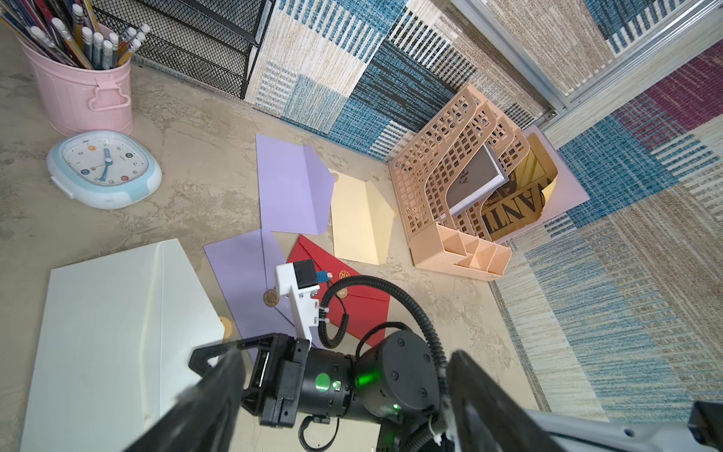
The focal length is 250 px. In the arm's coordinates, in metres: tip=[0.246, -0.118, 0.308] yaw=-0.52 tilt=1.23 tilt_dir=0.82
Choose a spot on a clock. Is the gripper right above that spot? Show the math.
Clock: pixel (104, 170)
Where the gripper would land: (210, 415)
Offset right in the picture ≈ -0.206 m
Offset up in the picture ≈ 0.222 m
Picture right, in the arm's axes = (cos(yaw), sin(yaw)) = (cos(-0.52), sin(-0.52)) = (0.868, -0.497)
Picture up, in the arm's axes = (-sin(yaw), cos(yaw)) = (0.497, 0.868)
Move = offset right · picture right + offset up · picture up = -0.206 · (0.868, -0.497) + 0.222 · (0.497, 0.868) = (-0.068, 0.295) m
Goal = tip + move = (0.246, -0.118) + (-0.068, 0.295) = (0.178, 0.177) m
Length of the move = √((-0.068)² + 0.295²) = 0.303 m
Lined up (within 0.02 m)? 0.303 ≥ 0.02, so no
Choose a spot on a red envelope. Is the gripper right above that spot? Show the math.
Red envelope: pixel (365, 300)
Where the gripper would land: (210, 415)
Offset right in the picture ≈ 0.215 m
Offset up in the picture ≈ 0.172 m
Picture right, in the arm's axes = (cos(yaw), sin(yaw)) = (cos(-0.52), sin(-0.52)) = (0.868, -0.497)
Picture up, in the arm's axes = (-sin(yaw), cos(yaw)) = (0.497, 0.868)
Move = offset right · picture right + offset up · picture up = 0.215 · (0.868, -0.497) + 0.172 · (0.497, 0.868) = (0.272, 0.042) m
Goal = tip + move = (0.246, -0.118) + (0.272, 0.042) = (0.518, -0.076) m
Length of the move = √(0.272² + 0.042²) = 0.275 m
Lined up (within 0.02 m)? 0.275 ≥ 0.02, so no
